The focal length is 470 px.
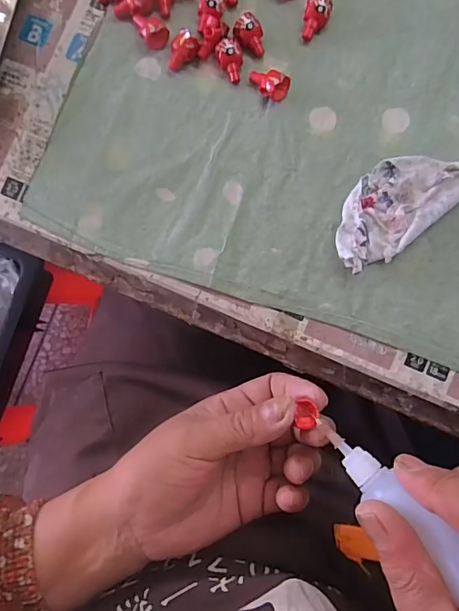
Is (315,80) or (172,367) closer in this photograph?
(315,80)

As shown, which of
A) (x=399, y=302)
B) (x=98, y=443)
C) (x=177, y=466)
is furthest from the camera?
(x=98, y=443)

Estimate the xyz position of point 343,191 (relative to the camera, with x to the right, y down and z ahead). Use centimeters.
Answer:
(7.3, -7.3, 30.4)

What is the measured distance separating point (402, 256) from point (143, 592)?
0.26 m

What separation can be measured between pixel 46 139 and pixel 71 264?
0.279 ft

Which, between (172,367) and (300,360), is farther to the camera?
(172,367)

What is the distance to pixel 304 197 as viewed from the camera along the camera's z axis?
12.02 inches

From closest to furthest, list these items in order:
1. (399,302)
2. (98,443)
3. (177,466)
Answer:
(177,466) < (399,302) < (98,443)

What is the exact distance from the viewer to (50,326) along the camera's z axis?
1.09 m

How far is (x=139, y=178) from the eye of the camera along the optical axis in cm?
31.0

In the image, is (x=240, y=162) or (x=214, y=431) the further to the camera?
(x=240, y=162)

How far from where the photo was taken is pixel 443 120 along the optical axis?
305mm

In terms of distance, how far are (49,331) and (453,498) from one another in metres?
1.03

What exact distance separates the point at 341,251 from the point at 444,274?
70mm

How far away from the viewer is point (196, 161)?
310mm

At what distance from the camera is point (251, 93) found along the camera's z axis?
0.31m

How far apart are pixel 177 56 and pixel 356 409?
1.044 feet

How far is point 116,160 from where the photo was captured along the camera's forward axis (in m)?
0.31

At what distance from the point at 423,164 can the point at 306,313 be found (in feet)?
0.38

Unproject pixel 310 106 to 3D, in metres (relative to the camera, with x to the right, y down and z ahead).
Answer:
(0.053, -0.130, 0.309)

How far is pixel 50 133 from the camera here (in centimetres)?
31.7

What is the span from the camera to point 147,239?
0.31 metres

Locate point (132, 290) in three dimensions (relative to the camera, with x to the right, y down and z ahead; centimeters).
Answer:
(-6.7, -1.0, 32.5)
